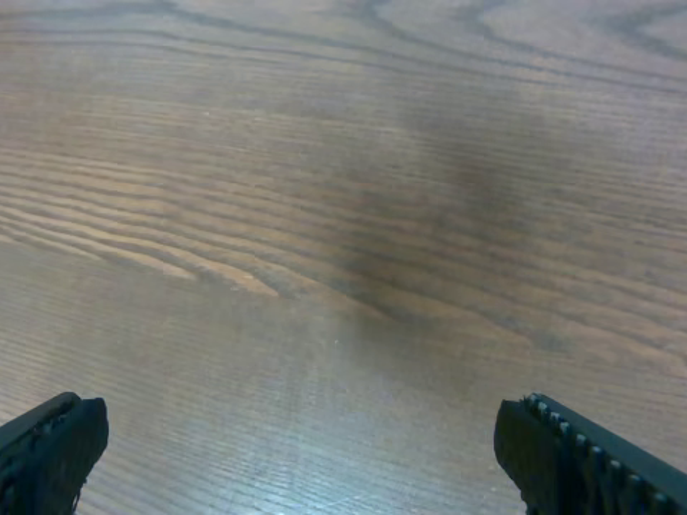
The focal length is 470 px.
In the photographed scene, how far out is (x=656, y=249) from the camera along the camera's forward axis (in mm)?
300

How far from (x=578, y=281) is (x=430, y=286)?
90 millimetres

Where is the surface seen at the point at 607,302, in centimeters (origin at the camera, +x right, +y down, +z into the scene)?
(15.8, 2.7, 29.2)

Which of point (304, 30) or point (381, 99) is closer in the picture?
point (381, 99)

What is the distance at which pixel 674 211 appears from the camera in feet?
1.01

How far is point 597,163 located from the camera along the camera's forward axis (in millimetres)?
323

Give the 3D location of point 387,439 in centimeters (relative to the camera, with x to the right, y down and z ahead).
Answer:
(2.5, 10.7, 27.5)

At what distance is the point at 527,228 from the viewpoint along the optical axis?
0.31 metres

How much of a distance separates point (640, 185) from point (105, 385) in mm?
376

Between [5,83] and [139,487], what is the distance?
37.8cm

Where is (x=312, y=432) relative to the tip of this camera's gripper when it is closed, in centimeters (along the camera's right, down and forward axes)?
(-1.0, 7.2, 18.5)

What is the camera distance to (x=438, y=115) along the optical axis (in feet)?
1.14

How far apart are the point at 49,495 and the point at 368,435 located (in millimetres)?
216

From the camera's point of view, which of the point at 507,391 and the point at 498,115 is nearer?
the point at 507,391

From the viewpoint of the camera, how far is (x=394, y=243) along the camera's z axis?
316 mm

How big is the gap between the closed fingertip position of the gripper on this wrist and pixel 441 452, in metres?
0.20

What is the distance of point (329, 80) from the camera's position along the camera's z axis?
1.203 ft

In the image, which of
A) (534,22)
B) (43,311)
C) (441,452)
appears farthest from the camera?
(534,22)

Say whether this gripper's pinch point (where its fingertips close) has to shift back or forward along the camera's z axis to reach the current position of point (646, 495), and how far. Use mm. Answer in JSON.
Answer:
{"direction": "back", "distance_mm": 27}

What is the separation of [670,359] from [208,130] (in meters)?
0.34

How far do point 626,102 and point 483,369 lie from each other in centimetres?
21.4

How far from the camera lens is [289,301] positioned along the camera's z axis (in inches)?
12.14

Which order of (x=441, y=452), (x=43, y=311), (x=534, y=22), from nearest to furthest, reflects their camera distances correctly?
(x=441, y=452) → (x=43, y=311) → (x=534, y=22)

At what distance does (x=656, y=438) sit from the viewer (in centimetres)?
26.6

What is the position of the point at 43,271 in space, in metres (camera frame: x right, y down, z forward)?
(-0.227, 0.010, 0.332)

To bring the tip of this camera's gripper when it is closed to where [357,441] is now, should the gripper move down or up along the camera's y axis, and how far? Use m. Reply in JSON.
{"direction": "down", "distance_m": 0.075}
